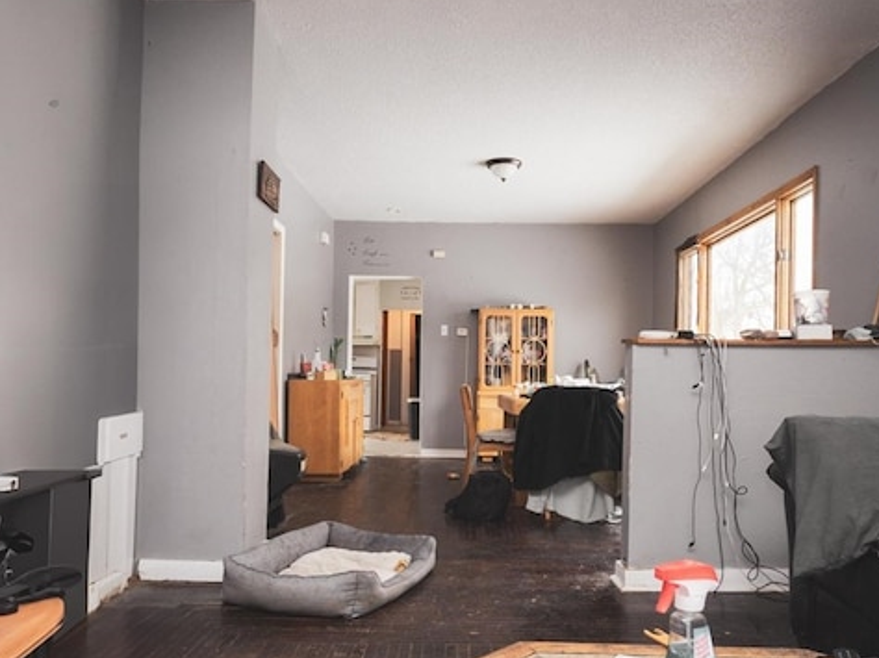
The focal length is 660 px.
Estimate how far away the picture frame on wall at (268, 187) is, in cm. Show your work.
Edges: (261, 160), (276, 213)
Actual span ≈ 26.0 cm
Span in the image = √((276 − 261)² + (213 − 160)²) = 55 px
Depth = focal length × actual span / span in the image = 660 × 26.0 / 55 = 312.0 cm
